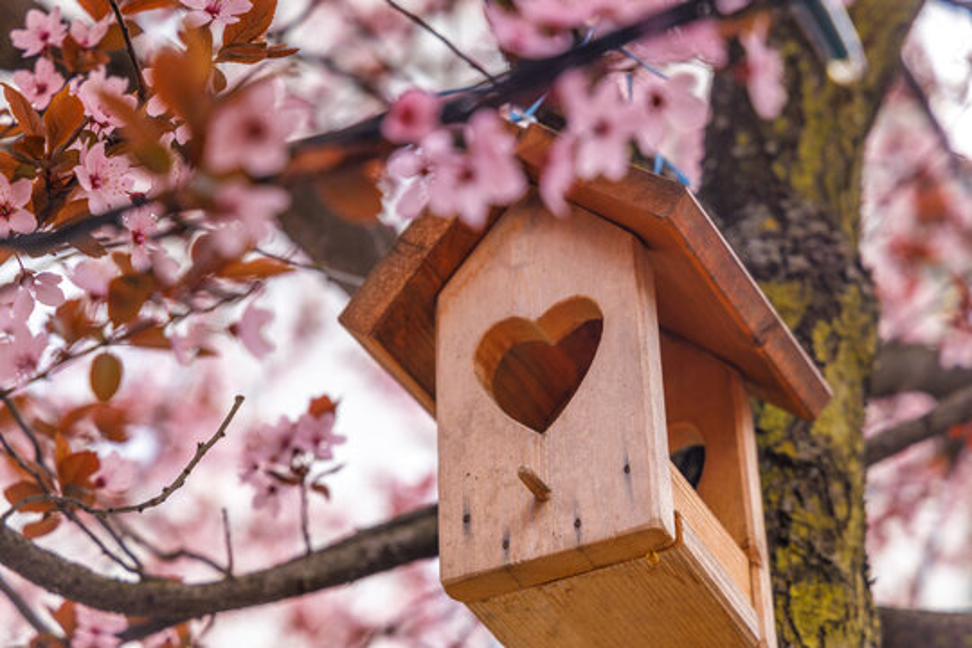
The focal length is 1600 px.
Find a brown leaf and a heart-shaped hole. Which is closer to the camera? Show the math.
Brown leaf: pixel (252, 269), depth ≈ 63.5 cm
Heart-shaped hole: pixel (539, 360), depth ≈ 71.2 cm
Compare the depths: 63.5 < 71.2
Closer to the camera: brown leaf
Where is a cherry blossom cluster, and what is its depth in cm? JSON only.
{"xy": [290, 454], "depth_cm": 76.9}
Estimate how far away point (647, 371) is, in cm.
60.2
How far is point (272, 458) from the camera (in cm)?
77.1
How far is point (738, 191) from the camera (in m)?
0.853
